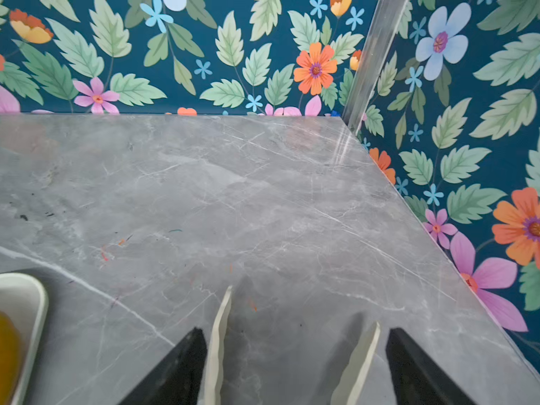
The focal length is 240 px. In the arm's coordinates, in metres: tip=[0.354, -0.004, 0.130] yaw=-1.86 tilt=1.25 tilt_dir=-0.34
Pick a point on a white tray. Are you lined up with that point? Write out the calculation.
White tray: pixel (14, 293)
Spot straight below the gripper: (270, 396)
Gap right in the image: about -0.207 m
Gap up in the image: about 0.058 m
Image right, in the arm's axes = (cos(yaw), sin(yaw)) = (cos(-1.86), sin(-1.86)) = (-0.285, -0.958)
Image up, in the arm's axes = (-sin(yaw), cos(yaw)) = (0.958, -0.285)
Move = gap right * image right + gap up * image up = -0.207 * (-0.285, -0.958) + 0.058 * (0.958, -0.285) = (0.115, 0.182) m
Target = tip + move = (0.354, -0.004) + (0.115, 0.182) = (0.469, 0.178) m
Length of the move = sqrt(0.115^2 + 0.182^2) = 0.215 m
Lined up (within 0.02 m)? 0.215 >= 0.02, so no
